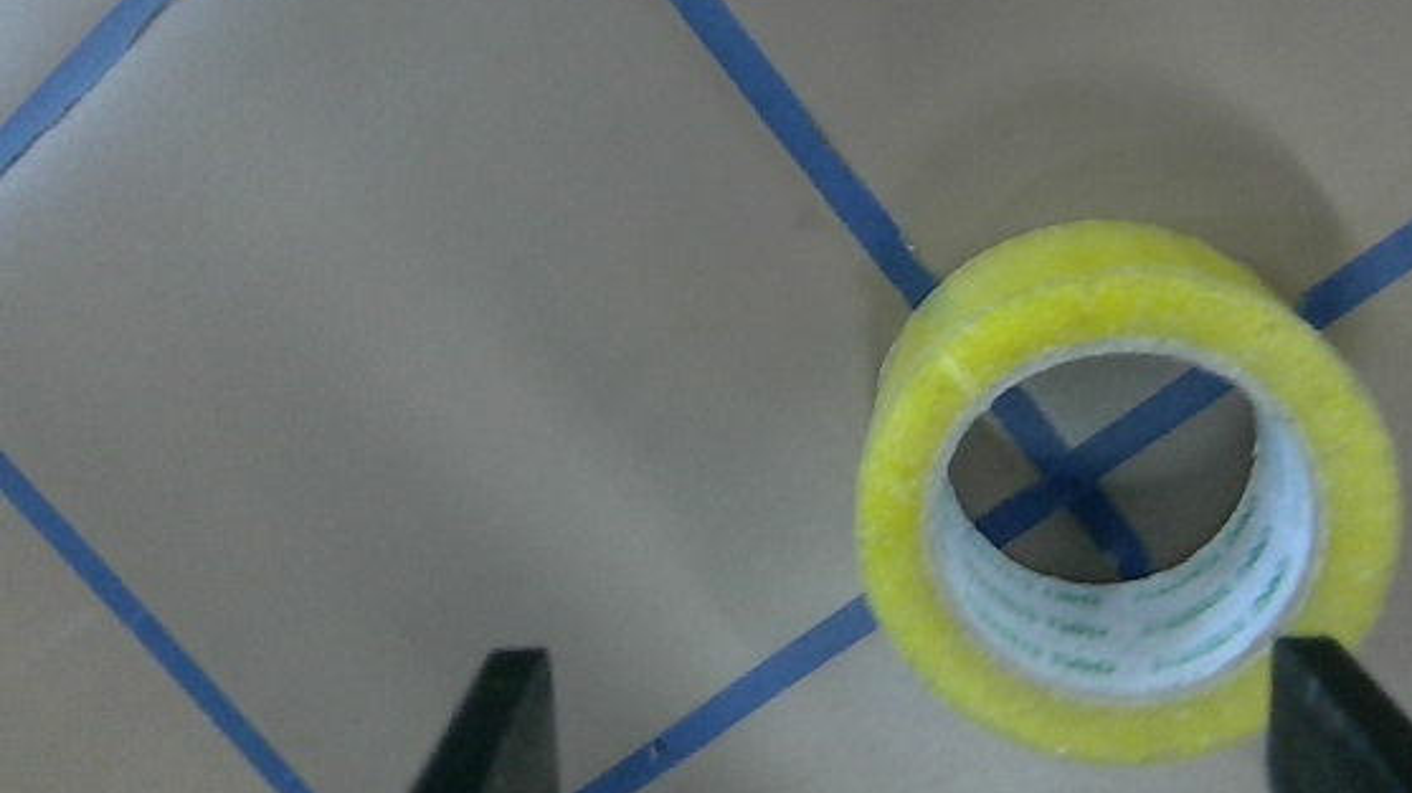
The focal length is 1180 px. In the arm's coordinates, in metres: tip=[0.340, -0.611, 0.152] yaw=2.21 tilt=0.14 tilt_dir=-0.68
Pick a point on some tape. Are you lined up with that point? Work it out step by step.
Tape: at (1142, 670)
Going straight down, the gripper lands at: (931, 442)
Error right in the image ≈ 0.048 m
Error up in the image ≈ -0.061 m
Image right, in the arm's axes = (cos(yaw), sin(yaw)) = (cos(2.21), sin(2.21)) = (-0.597, 0.803)
Image up, in the arm's axes = (-sin(yaw), cos(yaw)) = (-0.803, -0.597)
Move = error right * image right + error up * image up = 0.048 * (-0.597, 0.803) + (-0.061) * (-0.803, -0.597) = (0.020, 0.075) m
New position = tip + move = (0.340, -0.611) + (0.020, 0.075) = (0.360, -0.536) m
Distance to move = sqrt(0.020^2 + 0.075^2) = 0.078 m
Lined up (within 0.02 m)? 0.078 >= 0.02, so no
